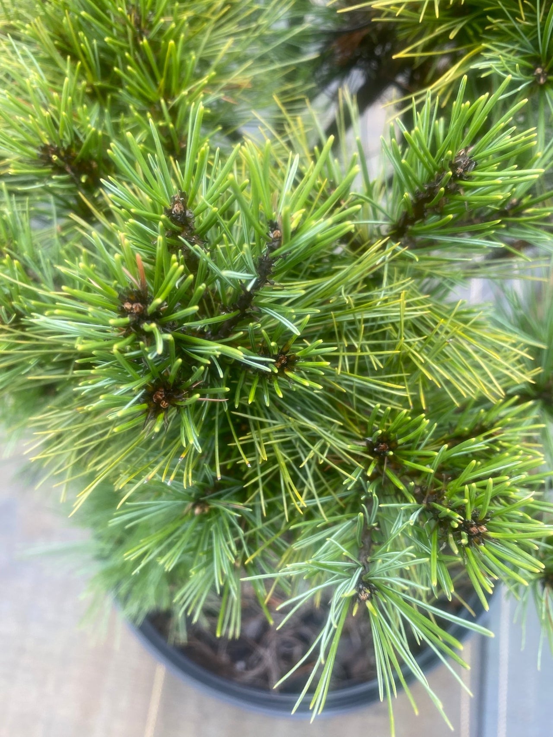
1. For this image, determine the depth of the black nursery pot.
About 37.4cm from the camera.
